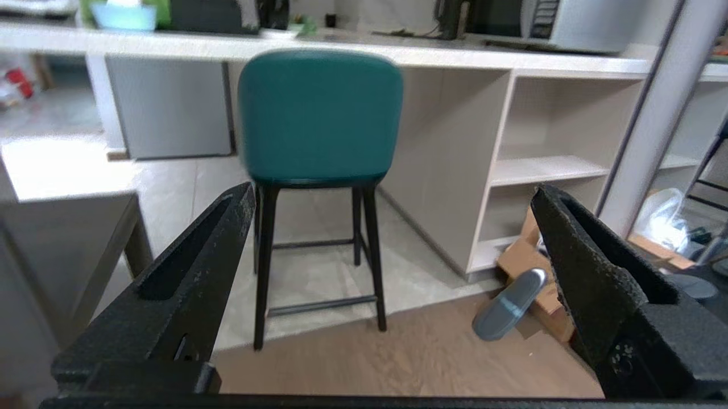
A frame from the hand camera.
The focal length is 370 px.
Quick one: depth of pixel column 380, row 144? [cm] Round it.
87 cm
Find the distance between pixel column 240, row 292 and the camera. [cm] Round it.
130 cm
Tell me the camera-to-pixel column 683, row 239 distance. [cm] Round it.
127 cm
